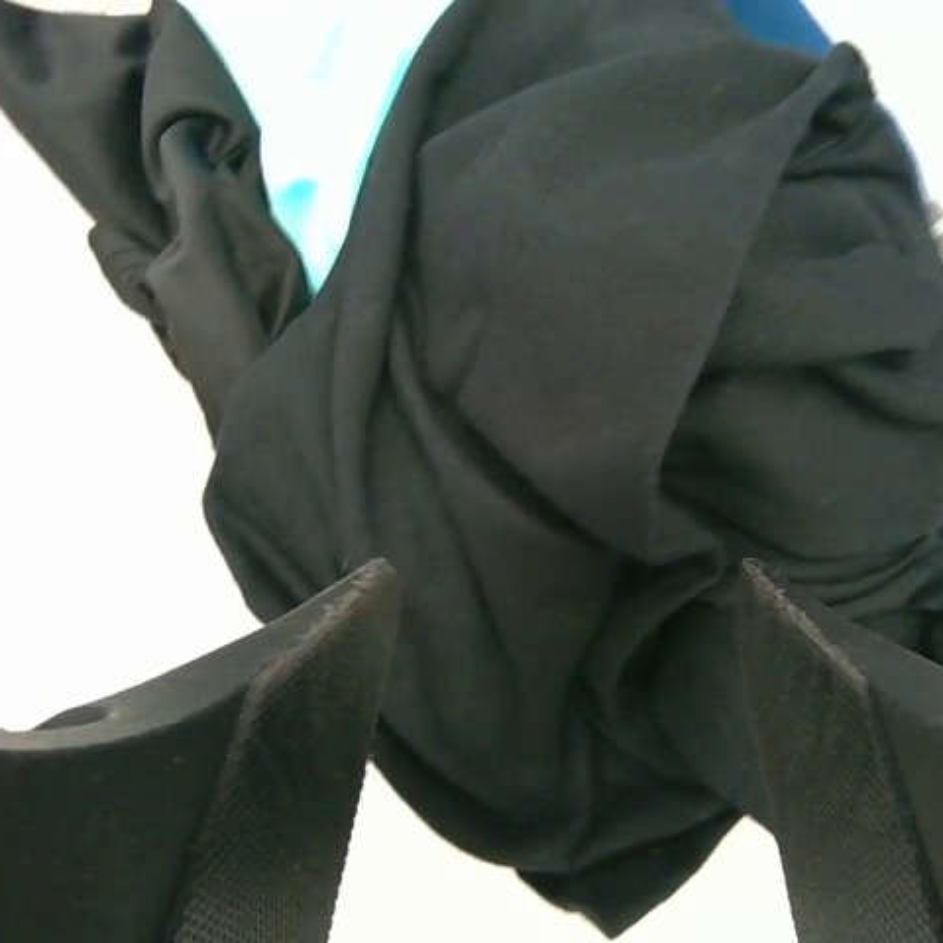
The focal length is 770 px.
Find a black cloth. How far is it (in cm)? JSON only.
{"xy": [641, 334], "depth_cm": 14.0}
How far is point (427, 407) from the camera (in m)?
0.17
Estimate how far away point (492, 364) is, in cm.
15.9
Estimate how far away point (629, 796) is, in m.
0.19
